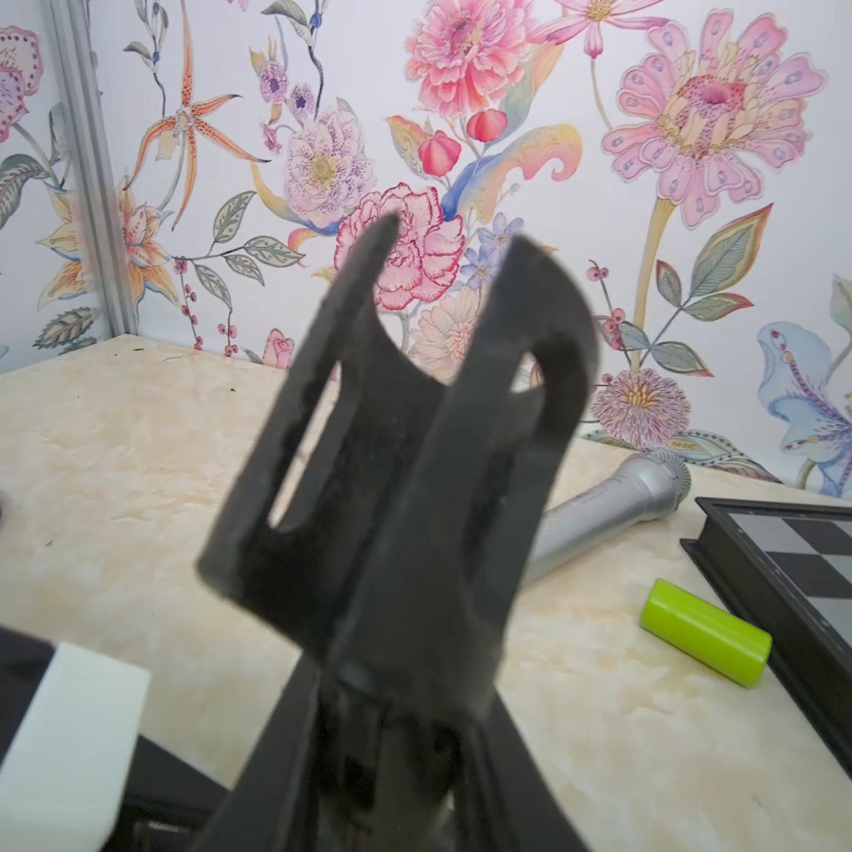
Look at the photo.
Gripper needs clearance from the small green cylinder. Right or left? Left.
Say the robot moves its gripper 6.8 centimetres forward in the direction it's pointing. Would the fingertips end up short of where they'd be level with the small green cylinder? Yes.
